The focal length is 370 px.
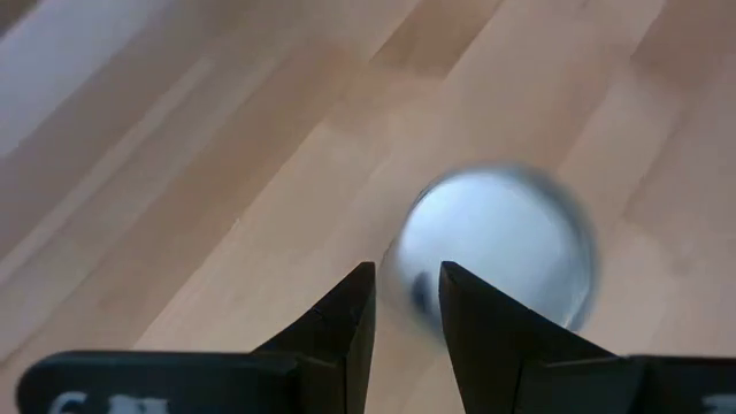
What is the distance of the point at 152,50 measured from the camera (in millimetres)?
247

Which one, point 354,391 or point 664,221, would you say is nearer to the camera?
point 354,391

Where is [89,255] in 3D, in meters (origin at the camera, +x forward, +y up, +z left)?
(0.214, -0.026, 0.164)

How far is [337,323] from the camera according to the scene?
0.07 metres

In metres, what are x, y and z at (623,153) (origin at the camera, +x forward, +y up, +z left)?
(0.239, 0.037, -0.164)

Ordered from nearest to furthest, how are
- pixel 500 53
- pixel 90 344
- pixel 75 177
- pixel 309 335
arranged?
1. pixel 309 335
2. pixel 90 344
3. pixel 75 177
4. pixel 500 53

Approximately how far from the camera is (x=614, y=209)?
230mm

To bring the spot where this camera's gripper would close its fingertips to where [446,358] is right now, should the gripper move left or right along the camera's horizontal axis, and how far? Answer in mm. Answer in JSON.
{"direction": "right", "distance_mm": 32}

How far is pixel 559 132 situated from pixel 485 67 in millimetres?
65

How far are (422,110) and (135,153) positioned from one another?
0.18 meters

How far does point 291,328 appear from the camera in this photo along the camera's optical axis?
0.217 ft

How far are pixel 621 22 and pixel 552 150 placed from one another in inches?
4.59

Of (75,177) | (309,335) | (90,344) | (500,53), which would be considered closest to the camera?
(309,335)

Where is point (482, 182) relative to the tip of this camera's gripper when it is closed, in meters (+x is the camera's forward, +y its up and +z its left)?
(0.022, 0.029, -0.029)

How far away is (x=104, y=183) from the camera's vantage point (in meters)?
0.22

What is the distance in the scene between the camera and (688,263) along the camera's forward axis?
223 millimetres

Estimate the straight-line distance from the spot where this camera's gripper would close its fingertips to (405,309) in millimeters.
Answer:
110

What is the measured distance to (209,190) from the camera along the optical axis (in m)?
0.23

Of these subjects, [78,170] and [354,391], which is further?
[78,170]

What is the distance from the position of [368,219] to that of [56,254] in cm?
18.2

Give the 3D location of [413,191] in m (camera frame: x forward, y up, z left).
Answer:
(0.229, 0.012, -0.026)

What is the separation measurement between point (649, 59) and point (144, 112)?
1.122 feet

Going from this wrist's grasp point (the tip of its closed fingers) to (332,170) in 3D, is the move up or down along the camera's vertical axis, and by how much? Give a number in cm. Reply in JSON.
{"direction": "up", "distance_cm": 4.4}

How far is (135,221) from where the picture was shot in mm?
220

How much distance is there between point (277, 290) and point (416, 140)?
12.4 centimetres

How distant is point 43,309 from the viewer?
0.21 metres

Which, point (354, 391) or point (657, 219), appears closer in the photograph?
point (354, 391)
